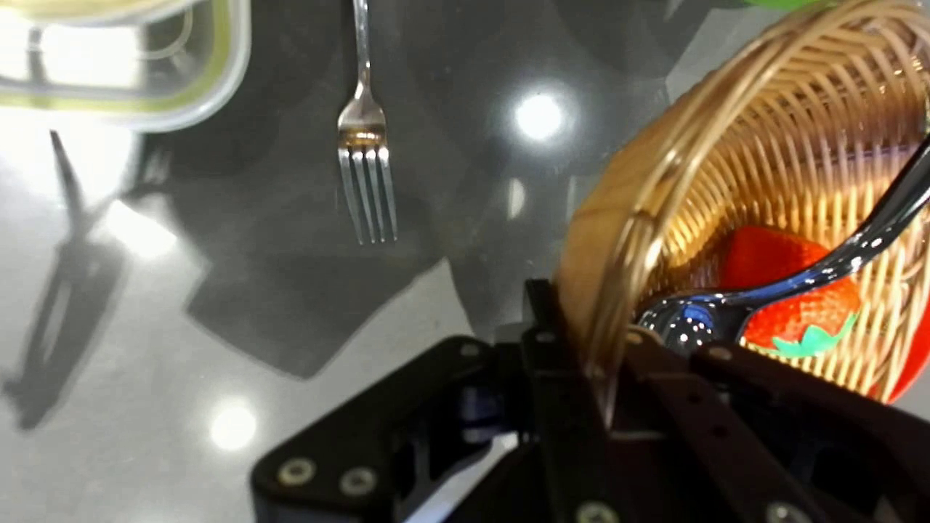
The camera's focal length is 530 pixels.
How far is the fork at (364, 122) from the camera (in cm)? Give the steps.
Actual size ≈ 2.4 cm
Edges: (337, 125), (385, 120)
Size in the image = √((385 - 337)² + (125 - 120)²) = 48 px
Depth = focal length · actual size / size in the image = 530 · 2.4 / 48 = 26.5 cm
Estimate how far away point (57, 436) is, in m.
0.25
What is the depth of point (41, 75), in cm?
20.3
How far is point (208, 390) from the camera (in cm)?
27.3
